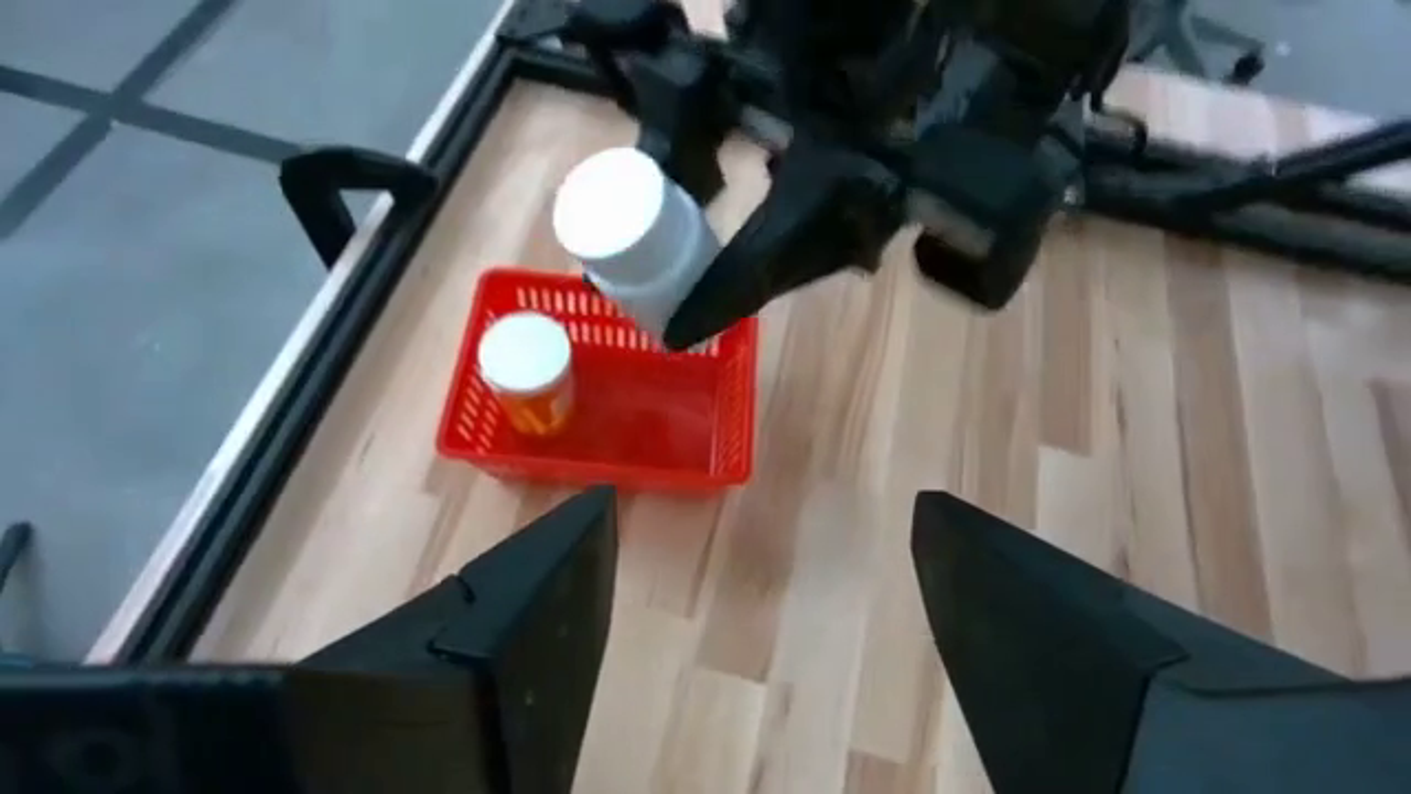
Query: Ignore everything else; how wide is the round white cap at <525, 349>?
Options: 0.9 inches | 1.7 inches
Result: 1.7 inches
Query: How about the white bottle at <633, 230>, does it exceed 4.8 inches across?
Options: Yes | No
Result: No
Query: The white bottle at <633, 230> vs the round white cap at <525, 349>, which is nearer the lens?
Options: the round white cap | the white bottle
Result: the white bottle
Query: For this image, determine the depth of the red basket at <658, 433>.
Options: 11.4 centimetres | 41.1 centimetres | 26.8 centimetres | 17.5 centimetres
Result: 41.1 centimetres
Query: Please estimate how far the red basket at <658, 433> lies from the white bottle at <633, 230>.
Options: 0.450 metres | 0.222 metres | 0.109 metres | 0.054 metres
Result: 0.222 metres
